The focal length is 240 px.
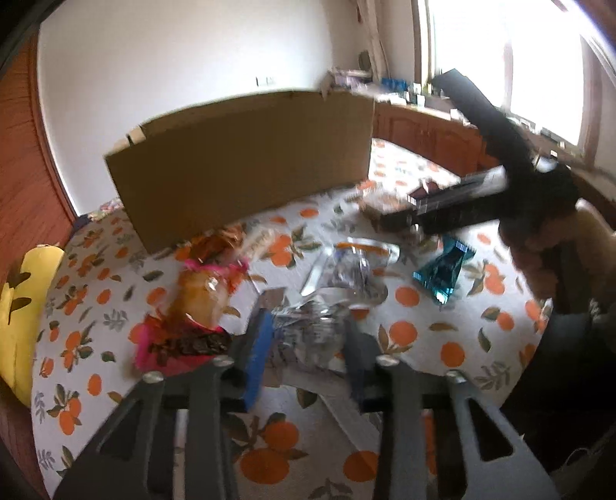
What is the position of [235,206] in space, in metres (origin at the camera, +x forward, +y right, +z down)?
(0.243, -0.076, -0.052)

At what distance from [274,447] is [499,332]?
0.185 meters

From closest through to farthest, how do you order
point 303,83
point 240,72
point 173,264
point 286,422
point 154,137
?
1. point 286,422
2. point 154,137
3. point 173,264
4. point 240,72
5. point 303,83

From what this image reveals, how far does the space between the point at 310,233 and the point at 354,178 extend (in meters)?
0.125

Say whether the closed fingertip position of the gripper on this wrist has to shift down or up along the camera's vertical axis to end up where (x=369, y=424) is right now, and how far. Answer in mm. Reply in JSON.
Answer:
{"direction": "down", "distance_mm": 63}

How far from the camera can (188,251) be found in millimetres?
223

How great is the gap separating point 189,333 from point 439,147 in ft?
5.044

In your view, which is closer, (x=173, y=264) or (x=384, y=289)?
(x=384, y=289)

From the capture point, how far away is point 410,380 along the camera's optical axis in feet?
0.208

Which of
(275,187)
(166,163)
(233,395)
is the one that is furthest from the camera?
(275,187)

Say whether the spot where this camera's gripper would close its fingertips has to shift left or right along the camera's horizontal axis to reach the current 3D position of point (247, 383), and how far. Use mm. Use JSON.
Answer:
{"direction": "left", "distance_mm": 19}

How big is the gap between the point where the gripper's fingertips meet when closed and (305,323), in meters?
0.009

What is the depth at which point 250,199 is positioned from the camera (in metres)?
0.247

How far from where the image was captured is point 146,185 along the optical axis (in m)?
0.173

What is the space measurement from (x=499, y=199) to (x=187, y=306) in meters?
0.202

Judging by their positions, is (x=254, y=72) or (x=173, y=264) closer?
(x=173, y=264)

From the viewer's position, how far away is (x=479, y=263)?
0.194 meters

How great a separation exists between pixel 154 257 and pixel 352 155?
265mm

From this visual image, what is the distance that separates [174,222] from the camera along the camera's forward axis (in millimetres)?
213

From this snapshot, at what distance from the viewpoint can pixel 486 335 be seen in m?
0.138

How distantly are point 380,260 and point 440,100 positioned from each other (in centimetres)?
182.9

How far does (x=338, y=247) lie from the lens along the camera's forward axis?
21.0 centimetres

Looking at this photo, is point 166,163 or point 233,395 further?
point 166,163

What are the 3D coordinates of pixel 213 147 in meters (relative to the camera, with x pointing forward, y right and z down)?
(0.188, -0.084, -0.098)

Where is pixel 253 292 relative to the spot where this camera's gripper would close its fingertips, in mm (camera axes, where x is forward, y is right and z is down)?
(52, -41, -5)

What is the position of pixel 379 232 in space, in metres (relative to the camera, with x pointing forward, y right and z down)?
(0.233, 0.075, -0.024)

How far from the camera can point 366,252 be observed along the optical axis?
0.196 metres
